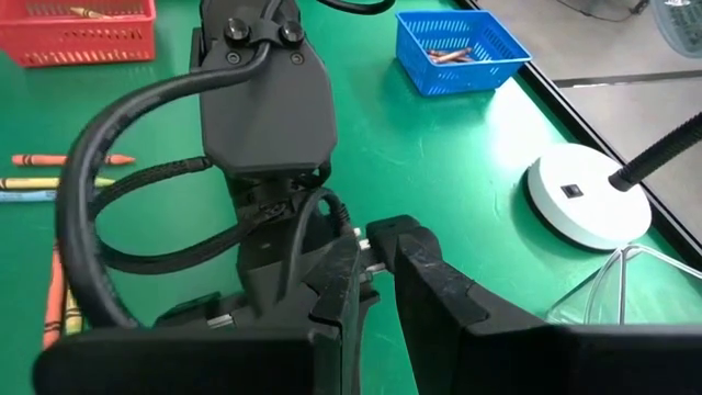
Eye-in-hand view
Side offset from my fingertips to the yellow crayon at [47, 182] in cm?
left: 26.1 cm
How far is the orange crayon at [117, 159] displaced sideways from the gripper fingers in cm?
left: 21.9 cm
How far to go forward till I'm level with the yellow crayon at [47, 182] in cm?
about 18.2 cm
Estimate the distance between the camera and the orange crayon at [117, 159]. (in cm)
about 32.1 cm
